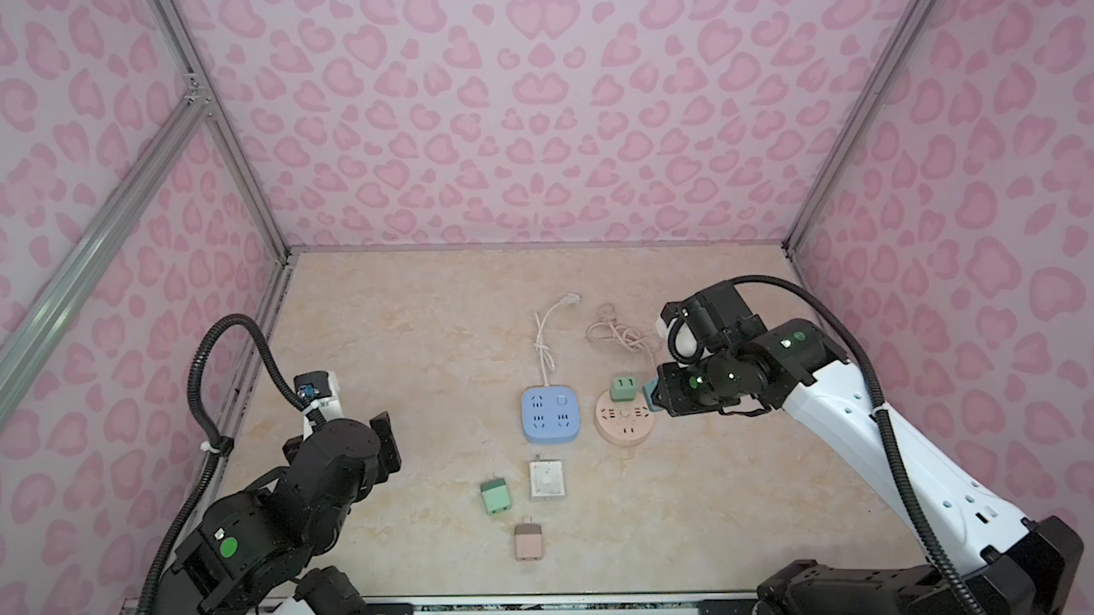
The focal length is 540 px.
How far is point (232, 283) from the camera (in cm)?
109.0
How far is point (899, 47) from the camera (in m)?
0.889
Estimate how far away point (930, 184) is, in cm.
88.8
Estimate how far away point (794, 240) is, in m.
1.238
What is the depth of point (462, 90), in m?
0.986
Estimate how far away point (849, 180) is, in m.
1.060
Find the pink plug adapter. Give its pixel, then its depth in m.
(527, 539), 0.818 m
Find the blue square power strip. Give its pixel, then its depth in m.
(551, 414), 0.933 m
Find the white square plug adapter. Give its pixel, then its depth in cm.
(547, 476), 86.7 cm
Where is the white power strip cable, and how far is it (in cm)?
(572, 299), 111.2 cm
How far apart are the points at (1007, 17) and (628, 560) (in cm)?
93.6
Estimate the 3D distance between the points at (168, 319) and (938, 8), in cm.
132.6
